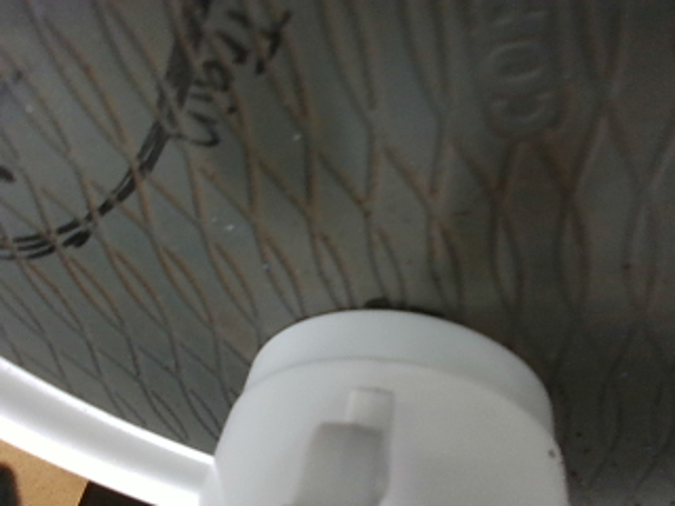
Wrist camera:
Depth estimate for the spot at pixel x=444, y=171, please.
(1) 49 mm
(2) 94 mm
2
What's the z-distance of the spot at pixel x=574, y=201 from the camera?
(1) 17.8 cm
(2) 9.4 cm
2
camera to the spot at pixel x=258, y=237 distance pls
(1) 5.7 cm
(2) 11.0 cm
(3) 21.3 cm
2
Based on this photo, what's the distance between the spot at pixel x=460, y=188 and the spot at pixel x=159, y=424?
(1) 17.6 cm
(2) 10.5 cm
2
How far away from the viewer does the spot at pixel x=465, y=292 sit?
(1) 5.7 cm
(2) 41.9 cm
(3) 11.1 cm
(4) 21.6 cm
3
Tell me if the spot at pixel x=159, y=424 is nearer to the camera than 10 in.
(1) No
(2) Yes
2
